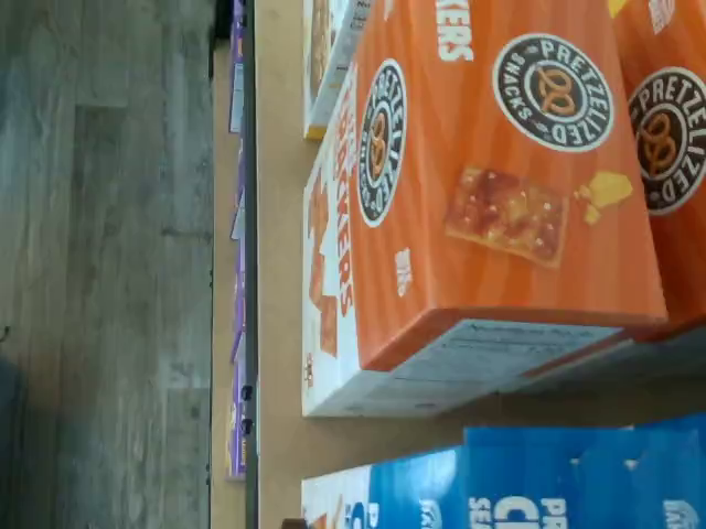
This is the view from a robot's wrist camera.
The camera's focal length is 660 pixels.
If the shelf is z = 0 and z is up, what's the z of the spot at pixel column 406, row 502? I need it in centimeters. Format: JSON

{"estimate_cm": 16.9}

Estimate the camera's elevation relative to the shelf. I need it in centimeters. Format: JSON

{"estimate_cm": 36.4}

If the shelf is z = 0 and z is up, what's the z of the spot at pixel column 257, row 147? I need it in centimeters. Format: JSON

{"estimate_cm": 0.0}

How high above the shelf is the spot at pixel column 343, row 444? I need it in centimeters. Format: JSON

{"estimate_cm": 0.0}

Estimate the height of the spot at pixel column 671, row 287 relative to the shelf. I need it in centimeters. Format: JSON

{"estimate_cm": 15.2}

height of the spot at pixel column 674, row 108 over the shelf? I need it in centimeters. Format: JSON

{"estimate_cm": 17.4}

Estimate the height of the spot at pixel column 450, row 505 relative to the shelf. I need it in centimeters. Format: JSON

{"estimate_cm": 20.1}

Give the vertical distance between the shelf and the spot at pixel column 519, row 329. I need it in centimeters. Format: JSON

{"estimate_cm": 19.2}

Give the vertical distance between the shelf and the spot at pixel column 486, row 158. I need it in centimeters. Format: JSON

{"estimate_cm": 20.9}

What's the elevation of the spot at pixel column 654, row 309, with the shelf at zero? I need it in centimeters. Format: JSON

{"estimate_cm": 20.4}

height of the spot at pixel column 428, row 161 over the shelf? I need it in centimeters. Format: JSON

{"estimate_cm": 20.7}

